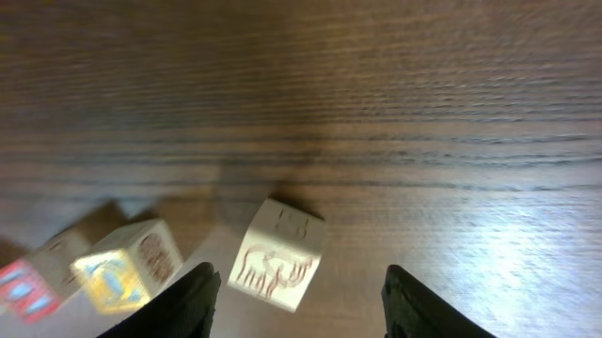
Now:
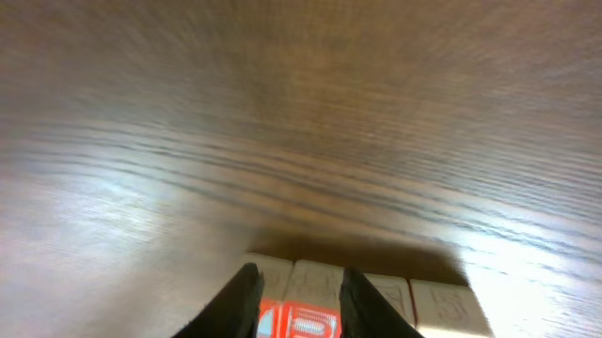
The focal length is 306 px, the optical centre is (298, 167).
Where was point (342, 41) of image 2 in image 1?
[16, 18]
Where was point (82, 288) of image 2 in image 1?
out of view
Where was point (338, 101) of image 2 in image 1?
[41, 72]
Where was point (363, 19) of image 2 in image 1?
out of view
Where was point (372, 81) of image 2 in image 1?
[55, 45]
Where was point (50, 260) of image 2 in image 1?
out of view
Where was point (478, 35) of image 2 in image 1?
out of view
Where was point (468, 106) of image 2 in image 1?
[130, 43]
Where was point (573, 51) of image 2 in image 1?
out of view
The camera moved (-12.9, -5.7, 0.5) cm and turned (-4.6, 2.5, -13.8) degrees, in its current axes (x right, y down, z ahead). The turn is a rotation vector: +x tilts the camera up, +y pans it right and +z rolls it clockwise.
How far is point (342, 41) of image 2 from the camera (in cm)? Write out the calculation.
Match in image 1: (16, 18)
Lens distortion: small
With the camera's turn undone = (16, 18) rotated by (4.6, -2.5, 13.8) degrees = (26, -93)
Disparity in x = 26 - 342 = -316 px
Pixels from centre = 26 - 298 = -272 px
Depth = (focal length · move right - pixels from centre · move ahead) / disparity = (306 · (-12.9) - (-272) · 0.5) / (-316) = (-3947.4 - (-136)) / (-316) = -3811.4 / (-316) = 12.1 cm
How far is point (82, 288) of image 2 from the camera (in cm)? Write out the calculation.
Match in image 1: out of view, so can't triangulate
Depth ≈ 20.4 cm
